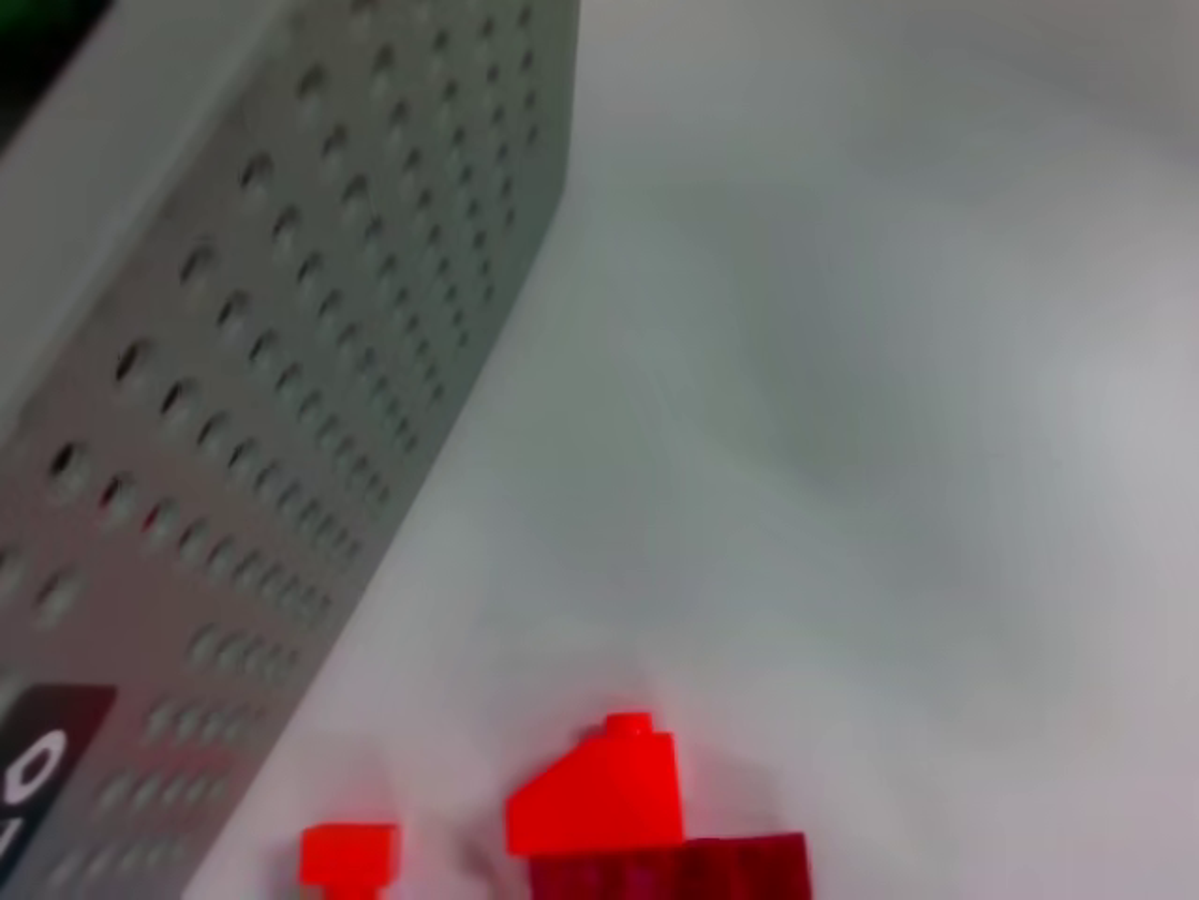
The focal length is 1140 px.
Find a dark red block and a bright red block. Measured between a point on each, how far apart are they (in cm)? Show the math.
Dark red block: pixel (755, 867), depth ≈ 20.2 cm
Bright red block: pixel (609, 795), depth ≈ 20.2 cm
Offset in the image plane ≈ 2.8 cm
Depth offset = 20.2 - 20.2 = 0.0 cm
Total distance = √(offset in the image plane² + depth offset²) = √(2.8² + 0.0²) = 2.8 cm
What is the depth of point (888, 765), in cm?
21.5
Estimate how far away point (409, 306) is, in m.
0.161
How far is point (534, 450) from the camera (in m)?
0.231
